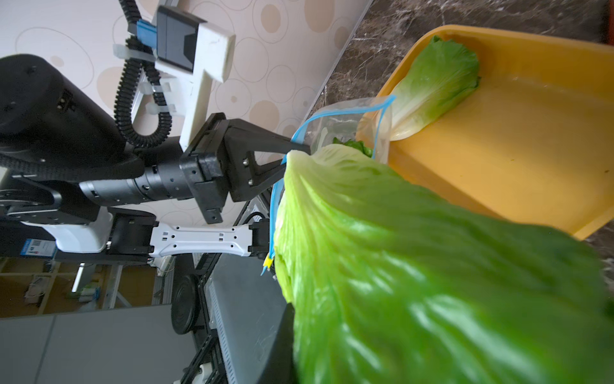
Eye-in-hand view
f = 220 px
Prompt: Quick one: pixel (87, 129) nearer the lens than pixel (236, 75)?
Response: yep

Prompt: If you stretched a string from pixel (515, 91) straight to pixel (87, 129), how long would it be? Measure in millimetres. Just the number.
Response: 538

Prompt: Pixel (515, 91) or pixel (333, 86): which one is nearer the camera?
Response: pixel (515, 91)

